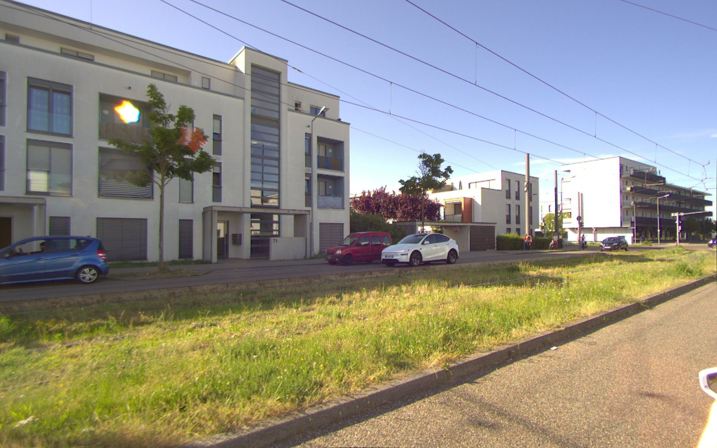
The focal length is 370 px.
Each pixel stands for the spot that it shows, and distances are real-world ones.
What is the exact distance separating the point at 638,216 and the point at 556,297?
8508cm

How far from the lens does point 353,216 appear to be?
31.1 metres

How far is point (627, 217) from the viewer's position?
2787 inches

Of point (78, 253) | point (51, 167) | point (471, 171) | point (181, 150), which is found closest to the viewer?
point (78, 253)

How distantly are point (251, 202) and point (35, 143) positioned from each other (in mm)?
10835

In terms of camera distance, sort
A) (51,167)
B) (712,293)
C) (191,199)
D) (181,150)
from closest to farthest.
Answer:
(712,293)
(181,150)
(51,167)
(191,199)

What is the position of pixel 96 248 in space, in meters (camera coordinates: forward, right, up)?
(12.50, -9.00, -0.72)

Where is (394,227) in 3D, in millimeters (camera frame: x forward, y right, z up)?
(29961, 2679, -47)

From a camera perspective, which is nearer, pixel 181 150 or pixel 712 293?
pixel 712 293

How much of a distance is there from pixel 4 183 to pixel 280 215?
13622 millimetres

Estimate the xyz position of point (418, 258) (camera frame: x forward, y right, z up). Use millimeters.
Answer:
(17877, 2770, -1479)

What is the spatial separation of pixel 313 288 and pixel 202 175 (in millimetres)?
15114

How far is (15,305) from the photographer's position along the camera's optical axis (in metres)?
7.73

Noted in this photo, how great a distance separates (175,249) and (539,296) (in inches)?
778

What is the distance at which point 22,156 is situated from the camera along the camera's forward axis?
1697cm

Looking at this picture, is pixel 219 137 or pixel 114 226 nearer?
pixel 114 226

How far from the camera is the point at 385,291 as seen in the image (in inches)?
367

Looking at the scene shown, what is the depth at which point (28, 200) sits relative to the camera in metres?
14.7

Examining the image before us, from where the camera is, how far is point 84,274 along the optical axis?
1219 cm

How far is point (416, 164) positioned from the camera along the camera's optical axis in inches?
954

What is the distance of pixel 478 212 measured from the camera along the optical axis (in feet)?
135

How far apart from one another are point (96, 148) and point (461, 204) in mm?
33245

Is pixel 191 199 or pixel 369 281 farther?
pixel 191 199
